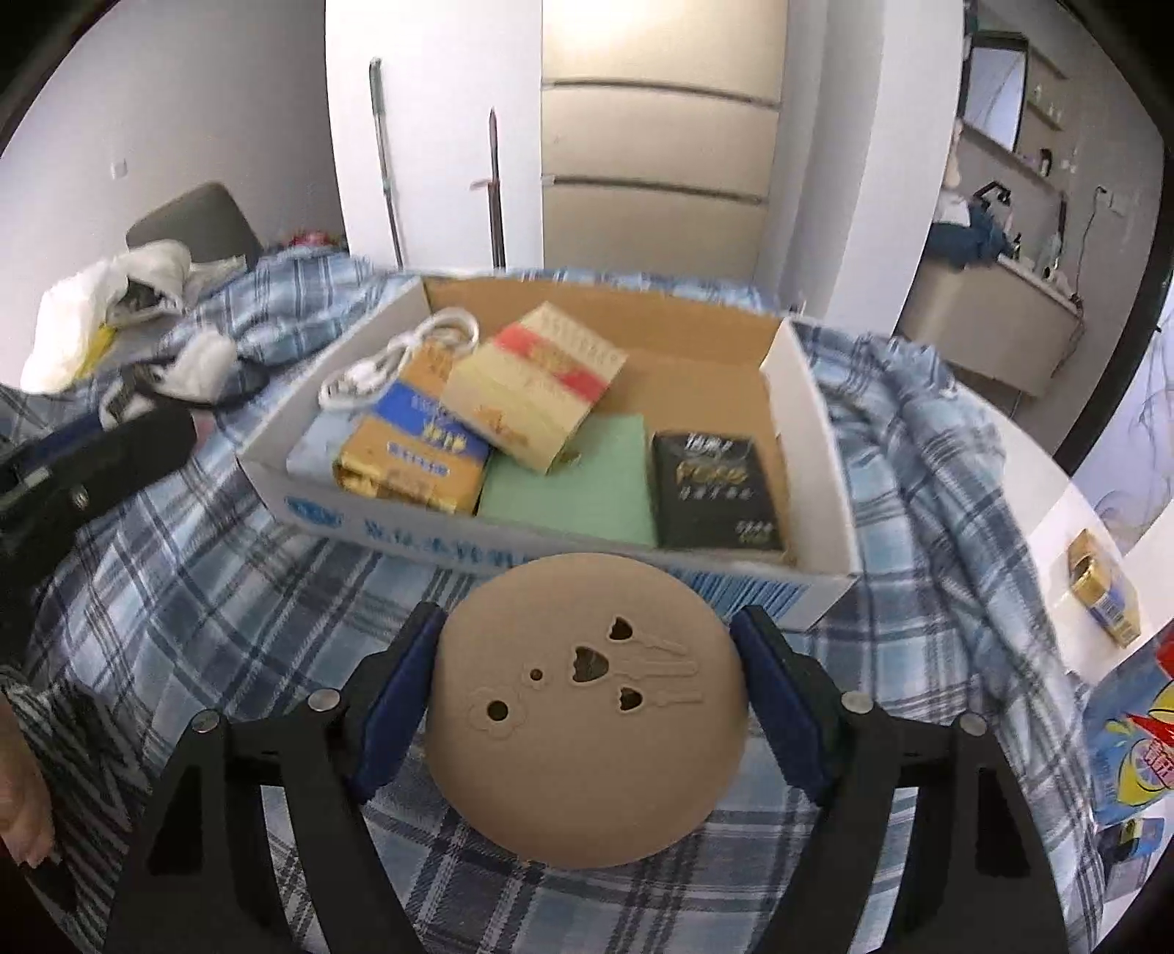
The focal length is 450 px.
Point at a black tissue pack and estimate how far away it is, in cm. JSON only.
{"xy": [715, 481], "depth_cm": 17.3}
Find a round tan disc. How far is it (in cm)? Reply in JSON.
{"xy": [587, 704], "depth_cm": 8.9}
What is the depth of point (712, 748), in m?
0.082
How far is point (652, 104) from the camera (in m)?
0.685
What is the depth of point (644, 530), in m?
0.174
